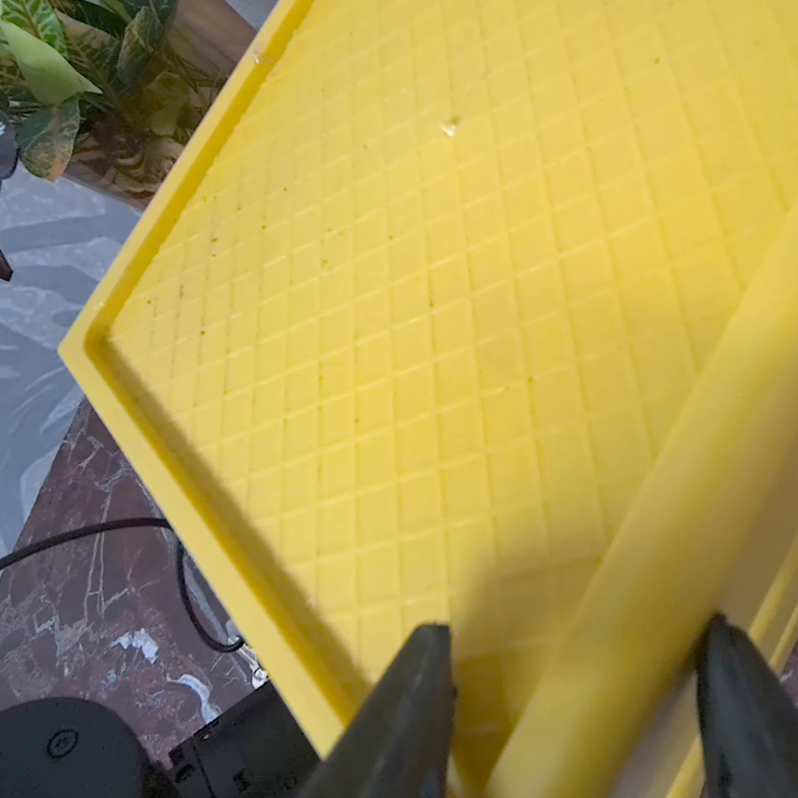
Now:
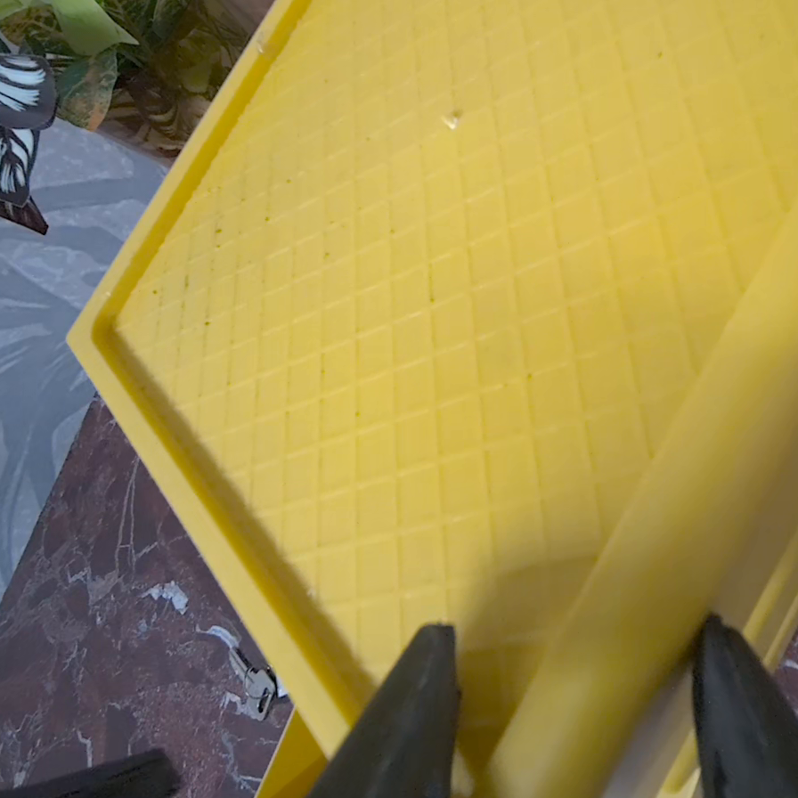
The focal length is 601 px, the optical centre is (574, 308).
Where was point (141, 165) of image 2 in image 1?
[111, 204]
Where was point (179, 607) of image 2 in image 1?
[149, 656]
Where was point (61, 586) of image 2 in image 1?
[28, 636]
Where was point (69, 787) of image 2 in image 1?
moved
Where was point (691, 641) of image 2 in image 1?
on the gripper
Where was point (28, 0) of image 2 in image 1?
out of view
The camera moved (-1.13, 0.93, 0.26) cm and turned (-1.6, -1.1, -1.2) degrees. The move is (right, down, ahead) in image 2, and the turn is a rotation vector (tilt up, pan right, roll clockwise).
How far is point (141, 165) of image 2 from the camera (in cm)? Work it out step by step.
Same point in image 1: (111, 204)
Lens distortion: small, but non-square pixels can throw off triangulation
Estimated depth ≈ 63.2 cm
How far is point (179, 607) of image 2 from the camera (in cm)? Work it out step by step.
Same point in image 1: (149, 656)
Lens distortion: small, but non-square pixels can throw off triangulation
Estimated depth ≈ 43.7 cm
